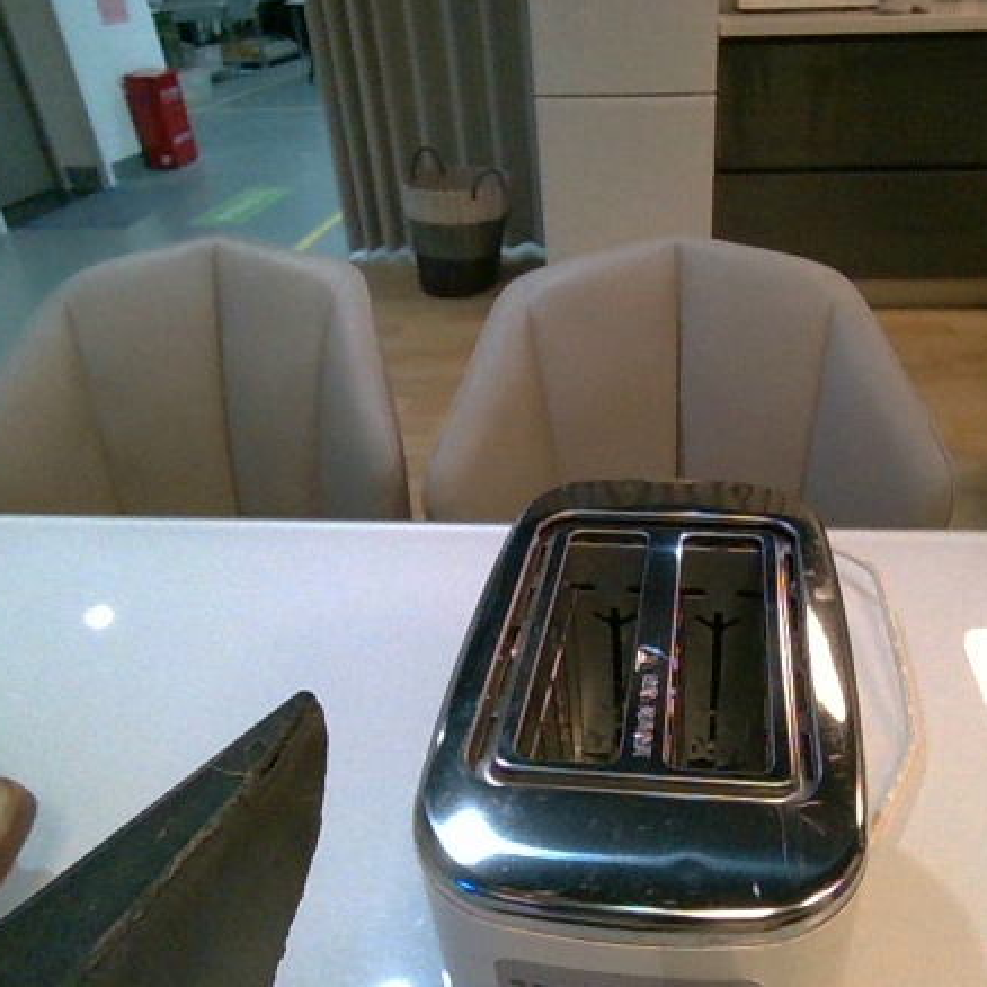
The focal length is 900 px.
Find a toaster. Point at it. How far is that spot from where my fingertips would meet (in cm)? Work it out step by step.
Where the fingertips would meet: pixel (690, 730), depth ≈ 10.0 cm
Toaster: pixel (643, 798), depth ≈ 29.7 cm
Ahead = object depth - fingertip depth = 29.7 - 10.0 = 19.7 cm
Right of the fingertips ≈ 0.0 cm
Down from the fingertips ≈ 6.7 cm
Total distance = √(ahead² + right² + down²) = √(19.7² + 0.0² + 6.7²) = 20.8 cm
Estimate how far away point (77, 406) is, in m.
0.961
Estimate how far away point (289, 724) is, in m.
0.091
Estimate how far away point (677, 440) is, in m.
0.945
